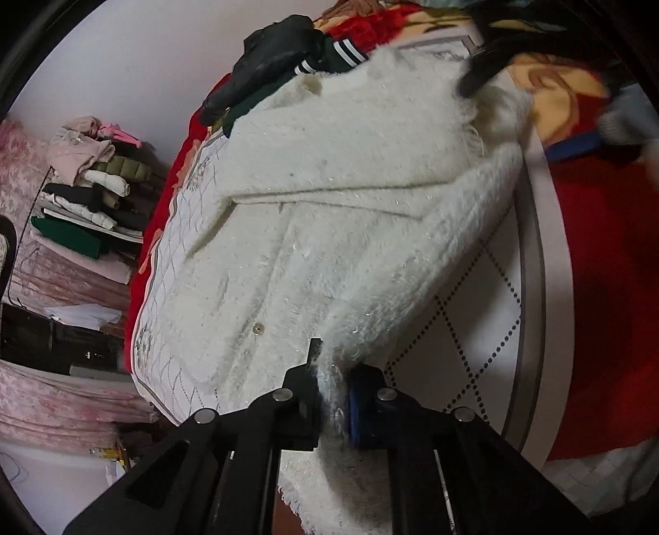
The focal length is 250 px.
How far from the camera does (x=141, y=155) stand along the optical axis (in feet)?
4.221

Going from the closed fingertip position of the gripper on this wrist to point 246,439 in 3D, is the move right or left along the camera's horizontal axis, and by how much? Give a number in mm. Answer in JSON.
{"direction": "left", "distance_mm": 24}

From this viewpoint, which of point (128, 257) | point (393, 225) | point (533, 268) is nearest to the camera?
point (533, 268)

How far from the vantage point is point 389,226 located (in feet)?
0.672

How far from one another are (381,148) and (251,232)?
20.2 cm

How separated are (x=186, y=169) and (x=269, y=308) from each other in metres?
0.720

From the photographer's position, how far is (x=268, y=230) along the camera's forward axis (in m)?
0.302

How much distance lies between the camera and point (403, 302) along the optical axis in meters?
0.107

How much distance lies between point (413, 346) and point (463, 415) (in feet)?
0.384

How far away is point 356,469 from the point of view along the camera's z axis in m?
0.080

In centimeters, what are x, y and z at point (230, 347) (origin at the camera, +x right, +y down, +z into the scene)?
(-12.1, 8.0, 28.1)

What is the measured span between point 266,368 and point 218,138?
658 millimetres

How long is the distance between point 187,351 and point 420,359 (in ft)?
1.146

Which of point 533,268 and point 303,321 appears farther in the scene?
point 303,321

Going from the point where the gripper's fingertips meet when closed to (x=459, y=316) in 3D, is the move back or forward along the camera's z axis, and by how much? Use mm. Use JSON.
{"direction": "forward", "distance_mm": 35}

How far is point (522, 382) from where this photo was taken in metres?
0.126

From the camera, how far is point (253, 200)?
33.4 cm

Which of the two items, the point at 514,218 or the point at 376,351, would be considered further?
the point at 514,218

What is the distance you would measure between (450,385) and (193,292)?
391 millimetres

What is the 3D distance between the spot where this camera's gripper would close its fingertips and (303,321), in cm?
10.3

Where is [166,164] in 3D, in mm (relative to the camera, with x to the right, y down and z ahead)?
(-1263, -900, 1466)

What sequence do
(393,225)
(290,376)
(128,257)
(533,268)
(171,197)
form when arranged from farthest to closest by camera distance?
(128,257) → (171,197) → (393,225) → (533,268) → (290,376)

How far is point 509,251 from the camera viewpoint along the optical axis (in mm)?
153

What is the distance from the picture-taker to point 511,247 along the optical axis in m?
0.153

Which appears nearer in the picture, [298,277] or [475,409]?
[475,409]

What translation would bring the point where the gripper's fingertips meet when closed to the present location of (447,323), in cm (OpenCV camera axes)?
(8.7, -0.4, 3.9)

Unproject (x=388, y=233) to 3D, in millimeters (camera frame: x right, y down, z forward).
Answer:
(48, -40, 204)
